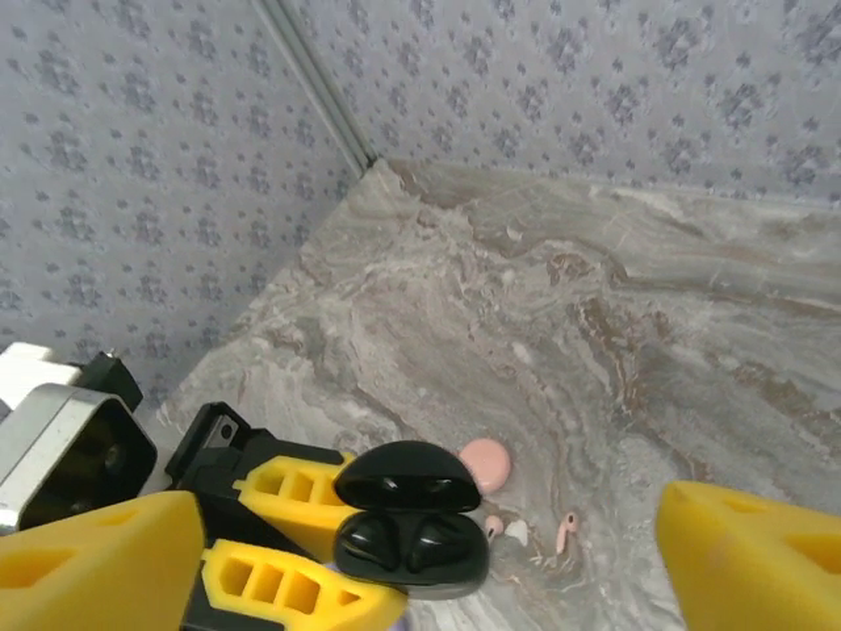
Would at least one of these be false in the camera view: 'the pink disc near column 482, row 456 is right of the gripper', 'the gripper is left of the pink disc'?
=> No.
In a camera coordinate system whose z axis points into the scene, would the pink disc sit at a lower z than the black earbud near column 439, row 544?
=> No.
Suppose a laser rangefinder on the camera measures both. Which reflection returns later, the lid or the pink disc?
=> The pink disc.
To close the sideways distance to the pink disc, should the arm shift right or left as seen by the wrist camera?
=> Right.
